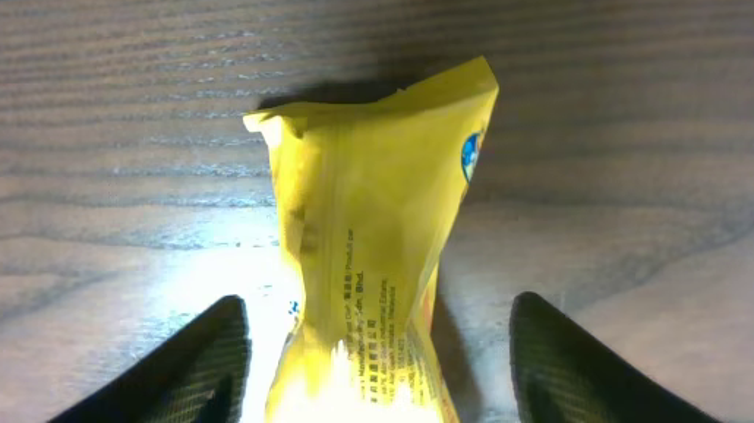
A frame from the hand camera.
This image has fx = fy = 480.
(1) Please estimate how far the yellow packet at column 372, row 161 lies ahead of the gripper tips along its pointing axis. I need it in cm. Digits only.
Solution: 2.1
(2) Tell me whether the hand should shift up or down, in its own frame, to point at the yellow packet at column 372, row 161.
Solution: up
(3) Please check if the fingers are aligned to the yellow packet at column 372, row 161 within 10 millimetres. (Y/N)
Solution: N.
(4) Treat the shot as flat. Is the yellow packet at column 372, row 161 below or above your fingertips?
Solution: Above.
